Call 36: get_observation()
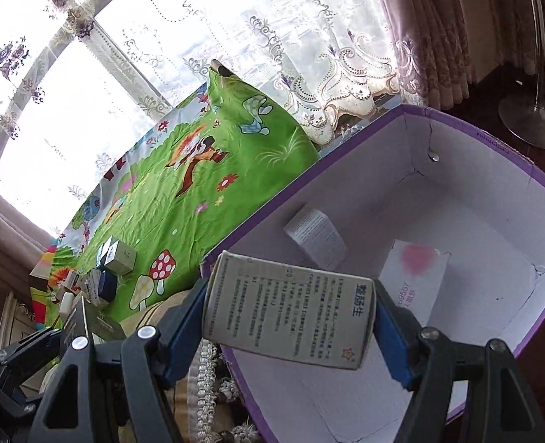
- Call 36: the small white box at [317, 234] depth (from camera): 10.1 inches
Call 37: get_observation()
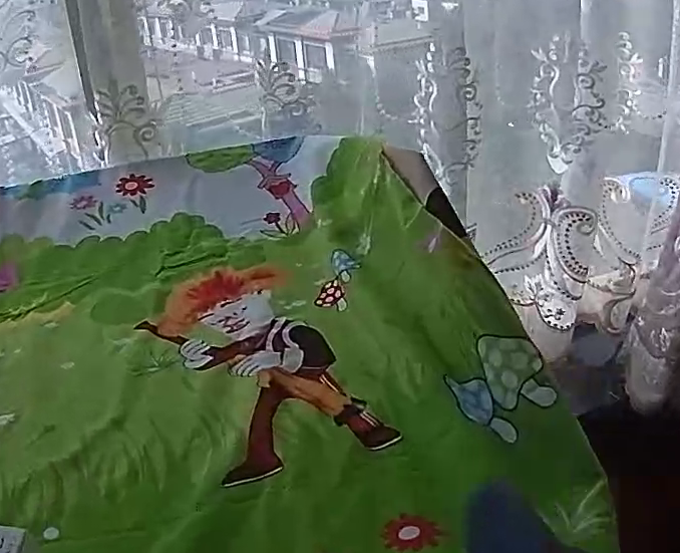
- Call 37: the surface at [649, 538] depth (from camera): 38.2 inches
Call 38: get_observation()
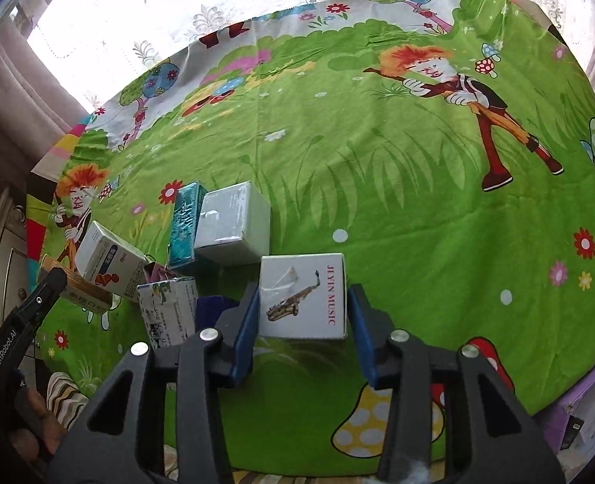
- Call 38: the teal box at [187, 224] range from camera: 6.4 inches
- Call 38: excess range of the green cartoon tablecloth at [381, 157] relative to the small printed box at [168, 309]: 1.9 inches
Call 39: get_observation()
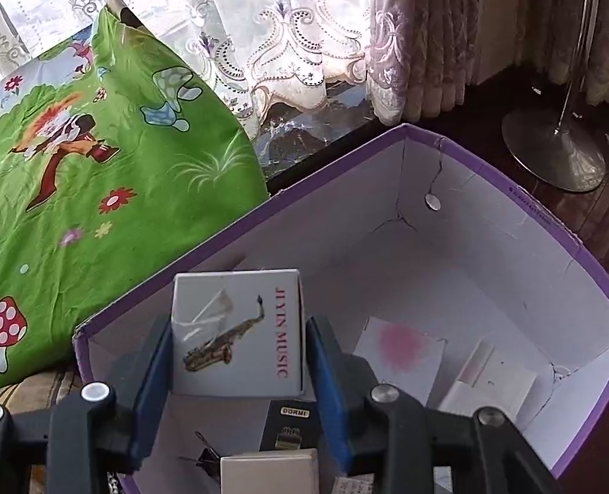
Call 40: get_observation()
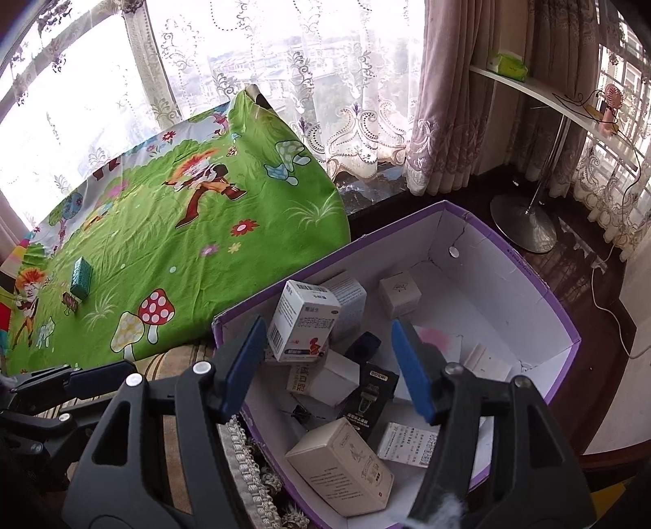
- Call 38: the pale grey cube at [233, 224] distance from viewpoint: 5.7 inches
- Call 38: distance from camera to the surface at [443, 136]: 6.5 inches
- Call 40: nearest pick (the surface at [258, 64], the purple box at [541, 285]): the purple box at [541, 285]
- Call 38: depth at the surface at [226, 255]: 6.1 inches
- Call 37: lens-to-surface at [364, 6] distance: 28.0 inches
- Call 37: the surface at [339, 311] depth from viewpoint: 20.6 inches
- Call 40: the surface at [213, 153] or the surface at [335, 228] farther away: the surface at [213, 153]
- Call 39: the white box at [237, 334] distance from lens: 4.2 inches
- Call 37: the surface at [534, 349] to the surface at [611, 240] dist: 30.8 inches
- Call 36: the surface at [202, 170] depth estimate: 16.7 inches
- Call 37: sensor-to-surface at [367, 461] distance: 14.9 inches
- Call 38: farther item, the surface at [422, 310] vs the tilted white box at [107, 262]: the tilted white box at [107, 262]
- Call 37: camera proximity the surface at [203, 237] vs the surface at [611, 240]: the surface at [203, 237]
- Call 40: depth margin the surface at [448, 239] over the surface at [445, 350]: 2.7 inches
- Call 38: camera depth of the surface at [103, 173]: 13.7 inches
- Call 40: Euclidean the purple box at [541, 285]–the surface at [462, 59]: 32.0 inches
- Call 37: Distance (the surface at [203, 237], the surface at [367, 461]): 13.1 inches
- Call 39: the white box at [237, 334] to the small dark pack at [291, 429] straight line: 6.4 inches
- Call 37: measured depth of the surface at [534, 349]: 15.8 inches
